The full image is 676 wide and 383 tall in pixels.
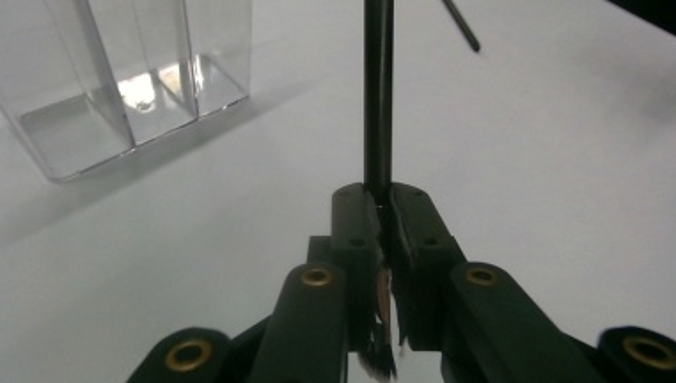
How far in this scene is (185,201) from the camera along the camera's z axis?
0.208m

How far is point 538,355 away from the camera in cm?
5.2

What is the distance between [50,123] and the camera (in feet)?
0.572

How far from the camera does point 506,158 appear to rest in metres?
0.278

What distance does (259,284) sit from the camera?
18.9cm

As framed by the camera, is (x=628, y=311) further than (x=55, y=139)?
Yes

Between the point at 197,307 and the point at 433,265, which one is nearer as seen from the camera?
the point at 433,265

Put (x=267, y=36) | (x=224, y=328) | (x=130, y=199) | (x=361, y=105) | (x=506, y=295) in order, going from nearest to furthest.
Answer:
1. (x=506, y=295)
2. (x=224, y=328)
3. (x=130, y=199)
4. (x=361, y=105)
5. (x=267, y=36)

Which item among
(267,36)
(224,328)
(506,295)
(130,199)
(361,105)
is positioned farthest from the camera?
(267,36)

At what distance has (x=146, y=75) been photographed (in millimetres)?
192

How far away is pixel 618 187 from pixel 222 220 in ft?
0.926

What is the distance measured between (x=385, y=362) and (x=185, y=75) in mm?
184

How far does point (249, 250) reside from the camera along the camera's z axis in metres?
0.199

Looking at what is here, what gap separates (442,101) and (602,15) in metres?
0.318

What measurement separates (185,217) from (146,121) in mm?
58

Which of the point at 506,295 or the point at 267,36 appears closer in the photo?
the point at 506,295

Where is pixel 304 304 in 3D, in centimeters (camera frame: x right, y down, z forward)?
(-0.6, 1.9, 6.4)

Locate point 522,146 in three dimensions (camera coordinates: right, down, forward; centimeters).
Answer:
(14.0, -3.4, 29.0)

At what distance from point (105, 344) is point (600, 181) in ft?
1.069

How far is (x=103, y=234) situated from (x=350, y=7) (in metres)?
0.289

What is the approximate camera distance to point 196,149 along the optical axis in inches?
9.07

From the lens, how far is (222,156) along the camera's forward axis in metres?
0.231

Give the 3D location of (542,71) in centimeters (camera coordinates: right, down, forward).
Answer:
(19.2, -11.3, 35.9)
